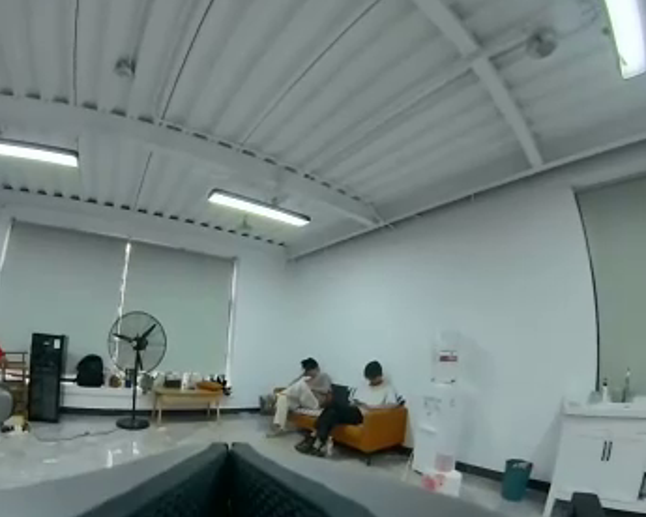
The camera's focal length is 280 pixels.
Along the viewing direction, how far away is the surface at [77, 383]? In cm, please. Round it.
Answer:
Maybe 237 centimetres.
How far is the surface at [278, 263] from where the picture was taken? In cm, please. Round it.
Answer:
That's 486 centimetres.
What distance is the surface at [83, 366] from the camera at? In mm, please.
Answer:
Around 2494 millimetres.
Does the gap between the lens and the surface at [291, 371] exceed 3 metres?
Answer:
yep
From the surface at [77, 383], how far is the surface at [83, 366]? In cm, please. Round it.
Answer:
Looks like 23 centimetres.
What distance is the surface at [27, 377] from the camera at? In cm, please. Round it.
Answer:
Roughly 178 centimetres from the viewpoint.
